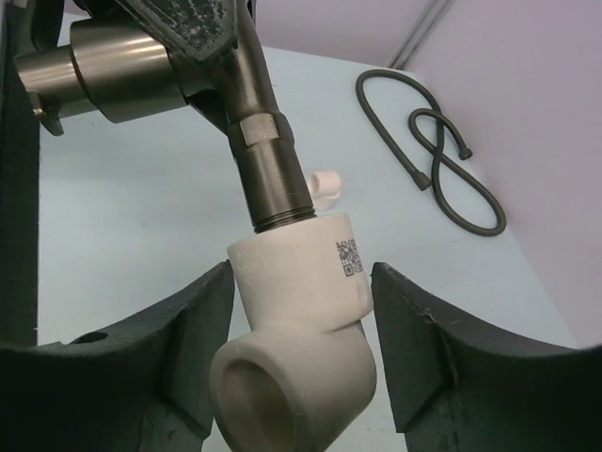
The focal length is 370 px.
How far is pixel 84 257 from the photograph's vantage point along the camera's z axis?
35.6 cm

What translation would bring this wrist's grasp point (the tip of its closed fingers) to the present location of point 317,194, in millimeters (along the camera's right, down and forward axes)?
(17, -60, 319)

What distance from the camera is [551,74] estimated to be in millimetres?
576

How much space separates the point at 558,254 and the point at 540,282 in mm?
55

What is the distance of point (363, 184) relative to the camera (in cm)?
56.5

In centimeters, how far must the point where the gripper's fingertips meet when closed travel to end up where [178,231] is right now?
29.4

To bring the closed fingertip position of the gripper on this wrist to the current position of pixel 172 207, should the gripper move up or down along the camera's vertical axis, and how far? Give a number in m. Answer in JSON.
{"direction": "up", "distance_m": 0.040}

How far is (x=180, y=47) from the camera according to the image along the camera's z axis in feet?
0.315

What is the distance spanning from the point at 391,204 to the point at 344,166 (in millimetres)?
94

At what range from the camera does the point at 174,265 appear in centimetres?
38.7

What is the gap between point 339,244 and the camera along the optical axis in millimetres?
109

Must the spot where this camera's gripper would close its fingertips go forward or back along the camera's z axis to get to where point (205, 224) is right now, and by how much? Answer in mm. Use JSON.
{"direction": "forward", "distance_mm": 276}

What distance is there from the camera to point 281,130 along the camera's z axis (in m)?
0.120

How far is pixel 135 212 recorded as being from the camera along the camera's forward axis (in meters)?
0.400

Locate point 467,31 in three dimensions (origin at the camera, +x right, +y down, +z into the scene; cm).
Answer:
(31.4, -37.9, 70.2)

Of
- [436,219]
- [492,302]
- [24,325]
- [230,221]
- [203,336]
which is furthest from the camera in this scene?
[436,219]

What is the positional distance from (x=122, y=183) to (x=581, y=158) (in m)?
0.639

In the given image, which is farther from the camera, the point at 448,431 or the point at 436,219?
the point at 436,219

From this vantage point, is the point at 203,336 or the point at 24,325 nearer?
the point at 203,336

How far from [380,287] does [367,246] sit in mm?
380

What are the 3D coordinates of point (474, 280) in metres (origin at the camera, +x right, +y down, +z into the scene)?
(0.254, 0.078, 0.550)

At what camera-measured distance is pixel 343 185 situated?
548 mm

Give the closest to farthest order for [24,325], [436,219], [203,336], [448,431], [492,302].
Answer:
1. [448,431]
2. [203,336]
3. [24,325]
4. [492,302]
5. [436,219]

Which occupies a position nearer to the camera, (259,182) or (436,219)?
(259,182)

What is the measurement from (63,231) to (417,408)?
15.16 inches

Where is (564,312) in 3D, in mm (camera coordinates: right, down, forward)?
(413, 133, 578)

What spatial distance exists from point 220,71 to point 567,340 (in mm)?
655
